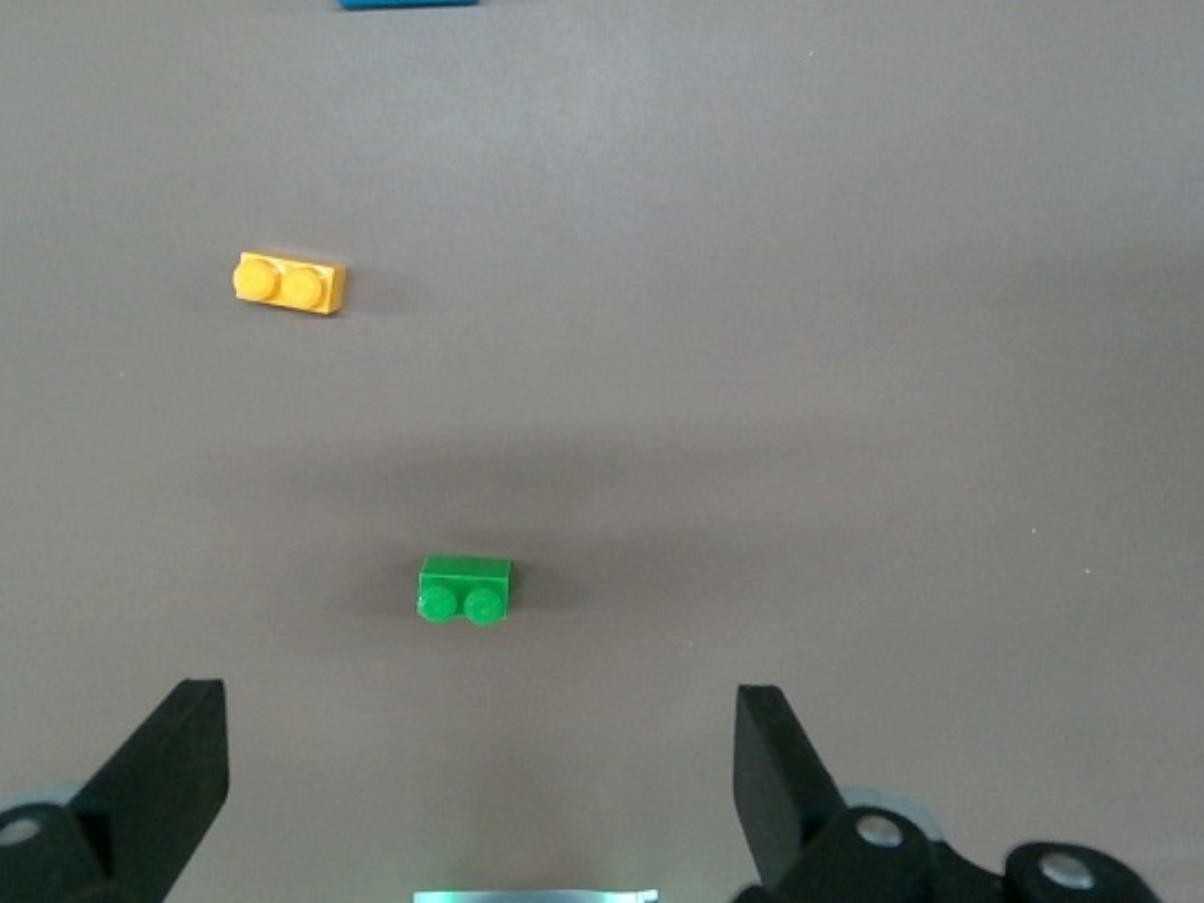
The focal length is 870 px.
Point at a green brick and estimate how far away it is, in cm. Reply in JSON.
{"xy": [471, 589], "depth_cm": 59.9}
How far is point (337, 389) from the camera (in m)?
0.621
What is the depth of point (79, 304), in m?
0.611
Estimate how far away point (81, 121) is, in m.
0.591
